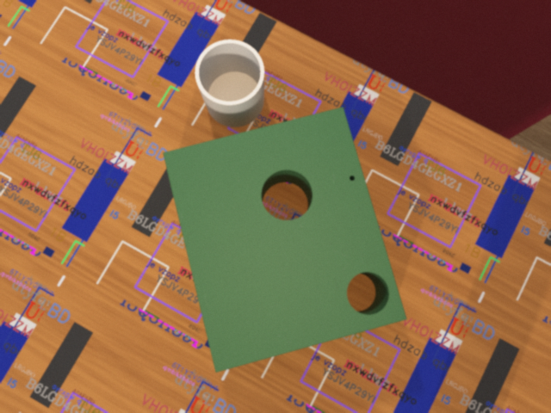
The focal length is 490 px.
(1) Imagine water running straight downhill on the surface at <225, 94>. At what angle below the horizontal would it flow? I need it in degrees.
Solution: 0°
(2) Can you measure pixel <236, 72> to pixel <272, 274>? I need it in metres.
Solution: 0.184m
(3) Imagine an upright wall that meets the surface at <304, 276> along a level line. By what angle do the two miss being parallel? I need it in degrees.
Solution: 90°
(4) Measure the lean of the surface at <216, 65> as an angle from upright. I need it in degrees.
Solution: 1°
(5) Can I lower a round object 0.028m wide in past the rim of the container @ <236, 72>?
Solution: Yes
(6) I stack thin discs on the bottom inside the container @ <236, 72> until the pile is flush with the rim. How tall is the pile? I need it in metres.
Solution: 0.052m
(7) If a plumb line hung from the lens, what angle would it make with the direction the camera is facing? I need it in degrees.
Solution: 9°
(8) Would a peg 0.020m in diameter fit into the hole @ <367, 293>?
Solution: Yes
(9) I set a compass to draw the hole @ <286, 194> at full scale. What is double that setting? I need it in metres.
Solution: 0.039m
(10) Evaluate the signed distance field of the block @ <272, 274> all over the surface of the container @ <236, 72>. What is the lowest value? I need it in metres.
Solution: 0.019m
